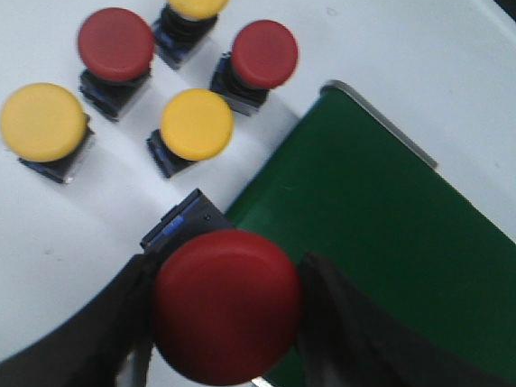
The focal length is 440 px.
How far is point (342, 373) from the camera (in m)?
0.087
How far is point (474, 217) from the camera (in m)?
0.263
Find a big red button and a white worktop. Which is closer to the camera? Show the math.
Big red button: pixel (227, 305), depth ≈ 10.8 cm
White worktop: pixel (12, 241), depth ≈ 26.8 cm
Depths: 10.8 < 26.8
Closer: big red button
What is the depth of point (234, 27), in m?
0.321
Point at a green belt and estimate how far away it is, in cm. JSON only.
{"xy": [390, 259], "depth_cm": 24.7}
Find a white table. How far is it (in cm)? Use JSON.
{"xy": [21, 259], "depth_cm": 26.8}
